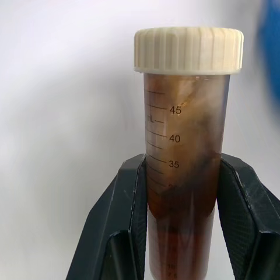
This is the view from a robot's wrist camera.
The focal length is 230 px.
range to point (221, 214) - 8.2cm
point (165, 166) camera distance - 7.6cm
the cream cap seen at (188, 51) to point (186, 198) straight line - 4.7cm
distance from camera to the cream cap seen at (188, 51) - 6.2cm
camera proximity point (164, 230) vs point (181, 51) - point (181, 51)
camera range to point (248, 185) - 6.5cm
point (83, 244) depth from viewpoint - 5.8cm
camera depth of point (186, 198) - 7.7cm
